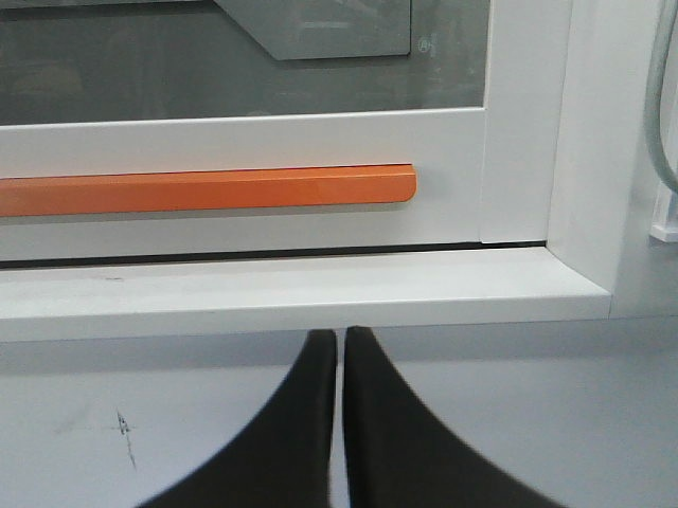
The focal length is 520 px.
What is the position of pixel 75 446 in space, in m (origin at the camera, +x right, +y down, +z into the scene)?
(-0.205, 0.162, 0.409)

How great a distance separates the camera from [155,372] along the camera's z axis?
38.9 centimetres

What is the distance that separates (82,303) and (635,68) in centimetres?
40.5

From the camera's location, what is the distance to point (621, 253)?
0.38 m

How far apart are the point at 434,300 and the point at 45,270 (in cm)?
30.3

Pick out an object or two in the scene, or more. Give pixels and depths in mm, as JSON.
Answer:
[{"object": "white ledge", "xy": [318, 291], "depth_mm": 384}, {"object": "white frame post", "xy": [594, 138], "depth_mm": 377}]

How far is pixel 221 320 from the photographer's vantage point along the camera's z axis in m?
0.37

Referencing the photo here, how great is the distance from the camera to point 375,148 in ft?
1.31

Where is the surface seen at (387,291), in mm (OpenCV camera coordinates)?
(35, 40, 384)

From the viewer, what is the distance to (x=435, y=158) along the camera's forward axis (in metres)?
0.41

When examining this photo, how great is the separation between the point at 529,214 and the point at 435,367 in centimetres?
14.9

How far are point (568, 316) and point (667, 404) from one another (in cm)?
10.3

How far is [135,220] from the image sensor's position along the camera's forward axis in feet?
1.33

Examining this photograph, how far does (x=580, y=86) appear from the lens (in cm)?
37.7

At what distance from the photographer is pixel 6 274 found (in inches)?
16.08
